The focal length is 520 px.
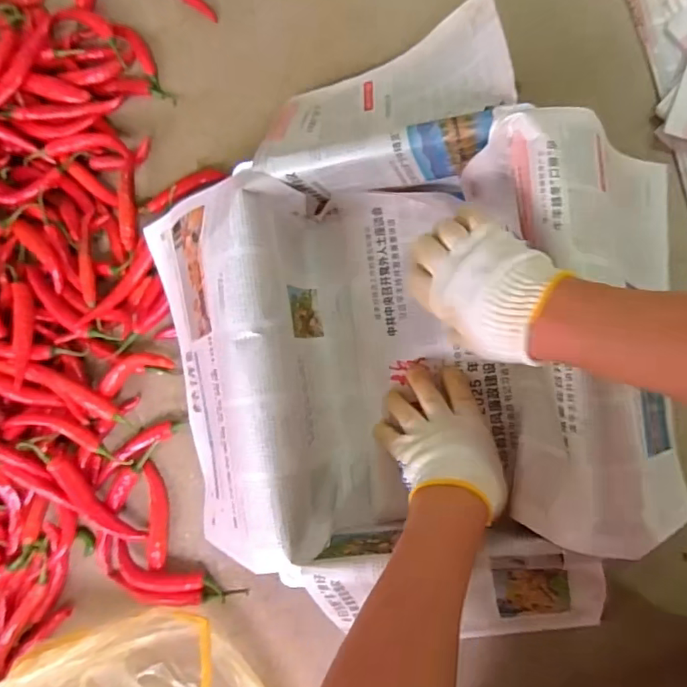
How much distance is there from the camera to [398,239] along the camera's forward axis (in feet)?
1.944

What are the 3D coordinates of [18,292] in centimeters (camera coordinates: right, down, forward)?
(-39.7, -6.6, 72.2)

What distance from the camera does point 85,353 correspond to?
721 millimetres

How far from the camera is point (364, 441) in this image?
0.594 meters

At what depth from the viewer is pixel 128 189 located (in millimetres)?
694

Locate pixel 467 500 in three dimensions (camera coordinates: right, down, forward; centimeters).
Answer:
(10.3, 12.6, 41.0)

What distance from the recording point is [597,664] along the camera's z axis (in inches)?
21.75

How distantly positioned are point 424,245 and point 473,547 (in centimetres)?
26.2

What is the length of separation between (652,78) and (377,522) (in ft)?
1.893

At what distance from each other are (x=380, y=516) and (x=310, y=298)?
10.08 inches

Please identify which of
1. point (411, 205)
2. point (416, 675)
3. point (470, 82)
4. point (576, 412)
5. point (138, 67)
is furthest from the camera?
point (138, 67)

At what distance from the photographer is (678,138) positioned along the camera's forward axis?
0.515 meters

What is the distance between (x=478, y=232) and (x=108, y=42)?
1.904 feet

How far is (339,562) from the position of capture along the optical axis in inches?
19.27

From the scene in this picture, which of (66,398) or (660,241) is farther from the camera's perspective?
(66,398)

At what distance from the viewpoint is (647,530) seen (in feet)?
1.348

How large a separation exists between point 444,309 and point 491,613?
0.328 m

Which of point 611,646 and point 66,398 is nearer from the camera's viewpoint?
point 611,646

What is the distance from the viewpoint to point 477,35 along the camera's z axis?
51.0 centimetres

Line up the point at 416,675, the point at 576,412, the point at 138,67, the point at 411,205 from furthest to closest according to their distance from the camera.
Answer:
the point at 138,67 → the point at 411,205 → the point at 576,412 → the point at 416,675

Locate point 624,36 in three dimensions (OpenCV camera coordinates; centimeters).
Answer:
(32.1, -34.8, 54.6)

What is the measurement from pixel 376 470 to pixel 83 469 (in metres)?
0.375

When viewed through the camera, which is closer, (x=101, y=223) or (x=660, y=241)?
(x=660, y=241)
